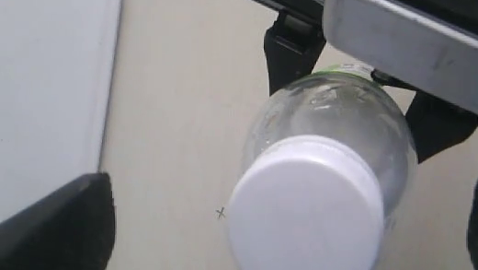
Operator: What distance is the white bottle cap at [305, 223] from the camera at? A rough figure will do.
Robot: Around 4 inches
